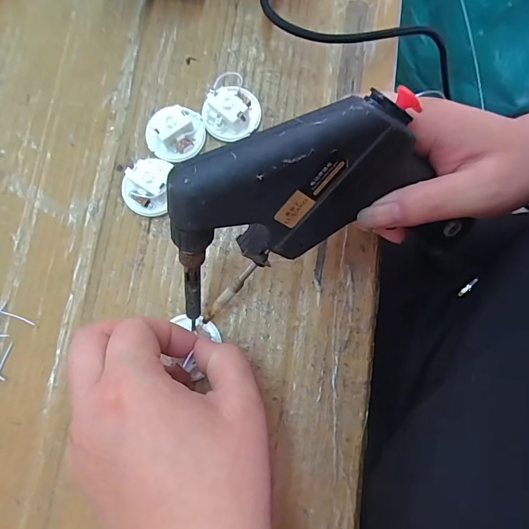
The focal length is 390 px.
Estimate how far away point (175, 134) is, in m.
0.248
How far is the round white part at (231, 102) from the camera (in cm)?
25.9
